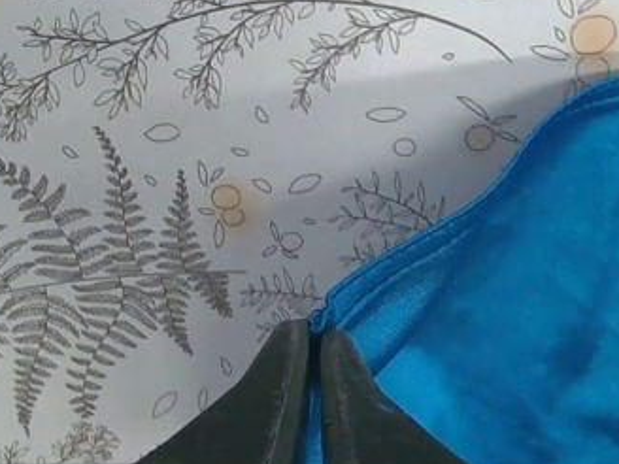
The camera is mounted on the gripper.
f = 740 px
Prompt: What is the distance between the camera and point [34, 417], in centimeters?
Response: 25.5cm

Prompt: Would you say point [593, 170] sits under 36cm away from the camera?
Response: Yep

Prompt: Find the depth of point [197, 304]. Measure in centimeters.
Response: 24.0cm

